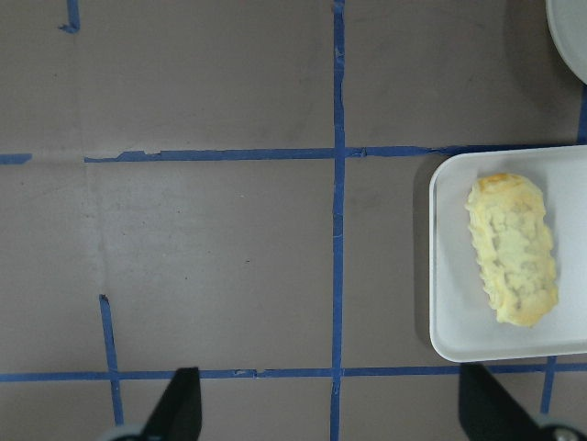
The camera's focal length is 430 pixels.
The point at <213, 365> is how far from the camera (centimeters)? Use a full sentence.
Looking through the camera, the point at <213, 365> is about 47.0 cm away.
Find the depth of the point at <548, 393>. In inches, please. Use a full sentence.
Relative to the camera, the point at <548, 393> sits at a depth of 18.9 in.
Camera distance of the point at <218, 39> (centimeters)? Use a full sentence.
The point at <218, 39> sits 39.4 cm from the camera.
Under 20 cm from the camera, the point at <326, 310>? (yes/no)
No.
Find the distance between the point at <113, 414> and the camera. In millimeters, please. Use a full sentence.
From the viewpoint of this photo, the point at <113, 414> is 484 mm away.
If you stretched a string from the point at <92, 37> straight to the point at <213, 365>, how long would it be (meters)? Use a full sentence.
The distance from the point at <92, 37> to the point at <213, 365> is 0.351 m.
